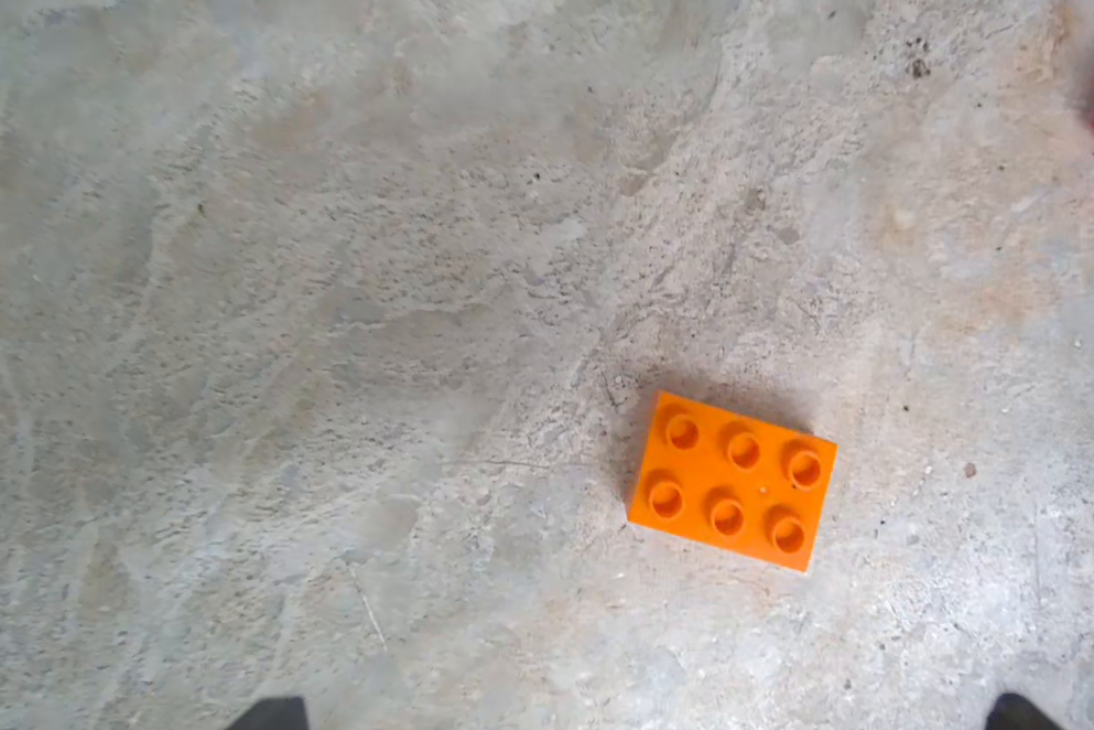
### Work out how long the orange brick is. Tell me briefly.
Somewhere around 47 mm.

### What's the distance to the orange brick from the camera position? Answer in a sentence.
It's roughly 184 mm from the lens.

